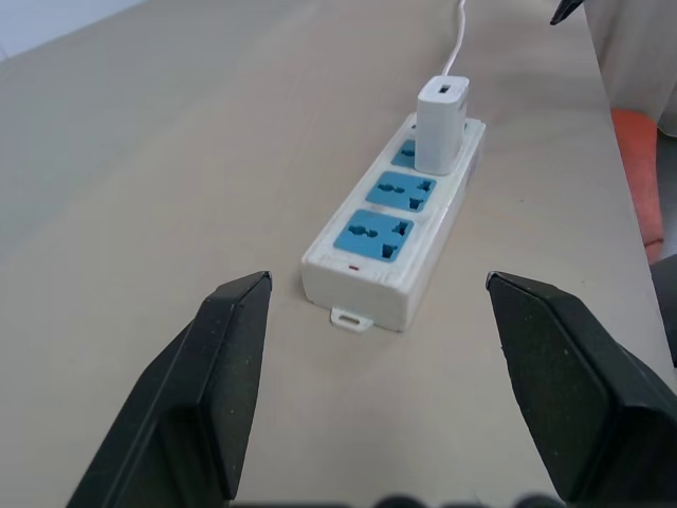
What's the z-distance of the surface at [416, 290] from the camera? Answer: 0.203m
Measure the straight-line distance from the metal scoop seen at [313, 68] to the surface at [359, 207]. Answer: Not in frame
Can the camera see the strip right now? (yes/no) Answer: Yes
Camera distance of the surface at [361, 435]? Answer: 0.174m
